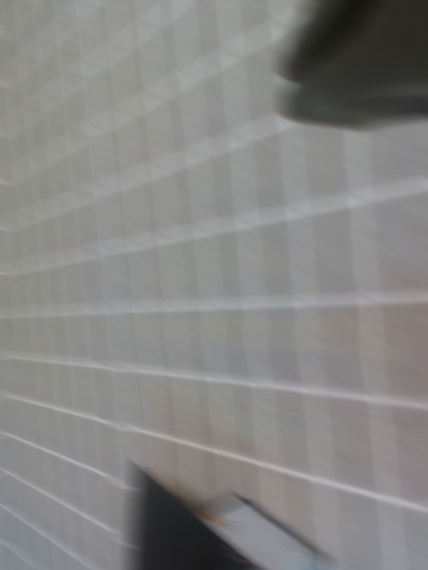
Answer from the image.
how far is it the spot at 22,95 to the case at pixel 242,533 The straight-line distance between the spot at 22,95 and the case at pixel 242,533 is 18.3 inches.
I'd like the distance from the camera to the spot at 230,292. The camera sees the spot at 230,292 at a depth of 13.2 inches.
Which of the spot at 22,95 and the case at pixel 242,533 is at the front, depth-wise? From the camera's viewpoint, the closer of the spot at 22,95 and the case at pixel 242,533 is the case at pixel 242,533.
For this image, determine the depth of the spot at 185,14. The z-distance from the camera to the spot at 185,14 is 13.8 inches.
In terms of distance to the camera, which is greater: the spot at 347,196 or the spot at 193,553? Out of the spot at 347,196 and the spot at 193,553, the one further from the camera is the spot at 193,553.
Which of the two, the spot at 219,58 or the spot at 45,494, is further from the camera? For the spot at 219,58 versus the spot at 45,494, the deeper object is the spot at 45,494.
